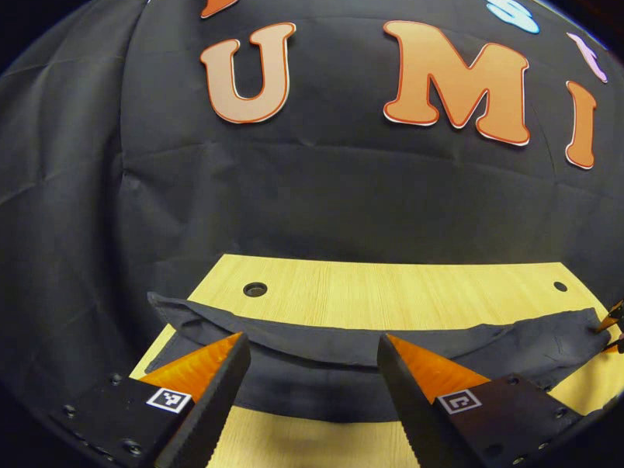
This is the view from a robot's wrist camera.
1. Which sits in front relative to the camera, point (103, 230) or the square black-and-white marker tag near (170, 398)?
square black-and-white marker tag near (170, 398)
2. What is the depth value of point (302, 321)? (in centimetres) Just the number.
45.2
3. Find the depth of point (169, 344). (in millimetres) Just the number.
357
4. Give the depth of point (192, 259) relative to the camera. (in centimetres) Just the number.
77.6
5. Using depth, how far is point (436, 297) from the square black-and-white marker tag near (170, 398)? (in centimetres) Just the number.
57.0
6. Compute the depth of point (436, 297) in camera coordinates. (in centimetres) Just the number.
50.8
